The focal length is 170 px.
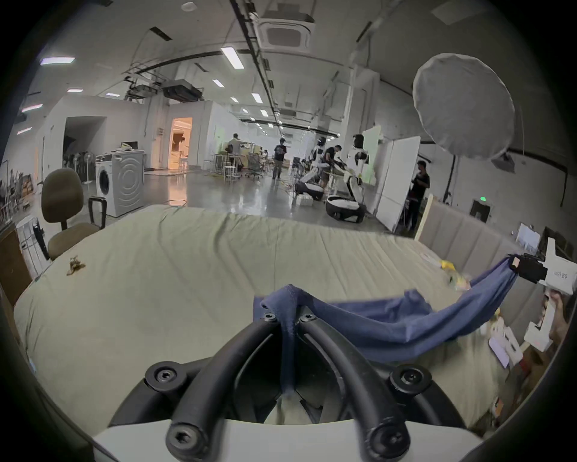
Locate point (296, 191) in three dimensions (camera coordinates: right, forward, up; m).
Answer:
(0.178, 3.944, 0.939)

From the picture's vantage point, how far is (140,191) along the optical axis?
1.835m

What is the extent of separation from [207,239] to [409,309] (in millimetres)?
759

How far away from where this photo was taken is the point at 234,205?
2.865 meters

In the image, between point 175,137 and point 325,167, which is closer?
point 325,167

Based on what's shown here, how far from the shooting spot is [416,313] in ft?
1.252

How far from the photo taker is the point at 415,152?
207.2 cm

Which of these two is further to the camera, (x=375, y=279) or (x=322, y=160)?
(x=322, y=160)

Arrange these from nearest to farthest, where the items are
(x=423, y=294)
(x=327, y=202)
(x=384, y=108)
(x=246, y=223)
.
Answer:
(x=423, y=294)
(x=246, y=223)
(x=327, y=202)
(x=384, y=108)

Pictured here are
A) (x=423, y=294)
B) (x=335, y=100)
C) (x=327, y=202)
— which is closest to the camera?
(x=423, y=294)

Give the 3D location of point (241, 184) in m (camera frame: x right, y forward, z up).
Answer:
(-1.377, 4.734, 1.372)

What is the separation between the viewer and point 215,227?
0.747m

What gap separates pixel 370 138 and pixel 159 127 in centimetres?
759.0

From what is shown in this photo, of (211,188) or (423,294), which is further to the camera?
(211,188)

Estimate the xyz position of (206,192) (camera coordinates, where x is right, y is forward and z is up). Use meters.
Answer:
(-1.810, 3.420, 0.858)

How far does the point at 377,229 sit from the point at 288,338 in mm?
3151

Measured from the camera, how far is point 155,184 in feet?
11.766

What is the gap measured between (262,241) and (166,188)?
3.995m

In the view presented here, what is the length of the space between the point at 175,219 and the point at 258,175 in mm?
5757

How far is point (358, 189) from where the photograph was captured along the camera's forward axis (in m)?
2.819

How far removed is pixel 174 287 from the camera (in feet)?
1.241

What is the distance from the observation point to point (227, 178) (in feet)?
17.074

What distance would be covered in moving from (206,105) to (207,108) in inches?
5.49
